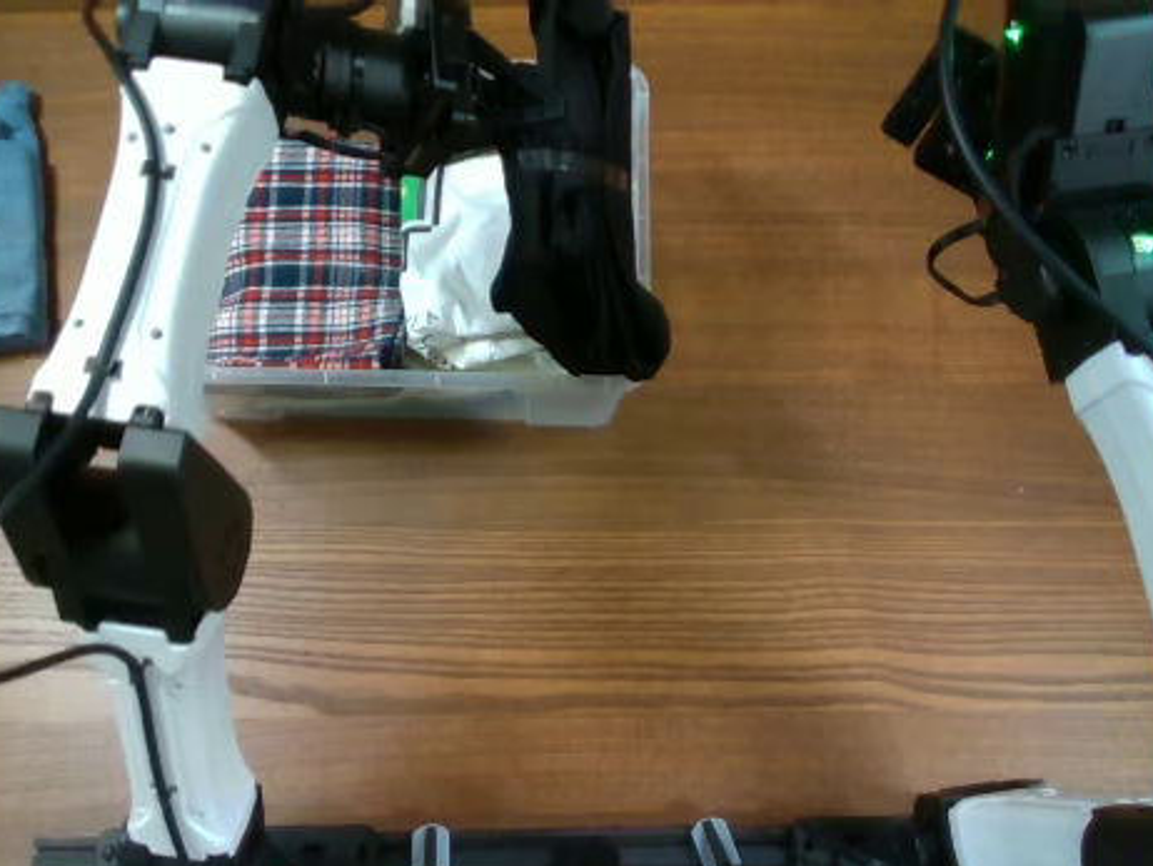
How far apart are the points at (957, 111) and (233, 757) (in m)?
0.543
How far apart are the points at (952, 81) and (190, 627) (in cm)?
48.3
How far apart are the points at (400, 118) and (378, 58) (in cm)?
3.5
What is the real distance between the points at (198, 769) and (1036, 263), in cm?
48.8
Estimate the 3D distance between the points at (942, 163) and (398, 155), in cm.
31.1
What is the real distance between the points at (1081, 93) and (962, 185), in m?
0.155
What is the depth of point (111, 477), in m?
0.539
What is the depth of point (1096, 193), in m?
0.488
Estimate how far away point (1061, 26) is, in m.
0.470
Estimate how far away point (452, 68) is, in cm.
62.7
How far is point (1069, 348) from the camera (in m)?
0.468
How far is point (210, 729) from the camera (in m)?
0.625
